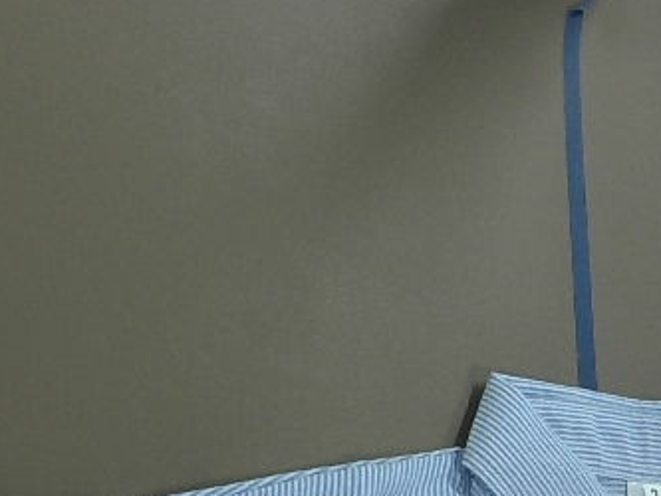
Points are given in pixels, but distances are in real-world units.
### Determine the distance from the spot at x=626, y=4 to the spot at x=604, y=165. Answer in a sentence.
That's roughly 10.0 centimetres.

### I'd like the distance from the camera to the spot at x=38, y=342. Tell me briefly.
Depth: 31.1 centimetres.

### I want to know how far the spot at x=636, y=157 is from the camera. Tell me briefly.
47.2 centimetres or so.

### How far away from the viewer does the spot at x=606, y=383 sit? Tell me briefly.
About 41.7 centimetres from the camera.

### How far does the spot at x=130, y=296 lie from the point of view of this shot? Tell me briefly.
Estimated at 33.2 centimetres.

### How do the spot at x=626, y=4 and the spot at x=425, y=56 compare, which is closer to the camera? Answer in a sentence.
The spot at x=425, y=56 is in front.

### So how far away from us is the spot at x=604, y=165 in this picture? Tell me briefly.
About 46.0 centimetres.

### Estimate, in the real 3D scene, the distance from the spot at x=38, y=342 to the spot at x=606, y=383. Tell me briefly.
~24.6 centimetres

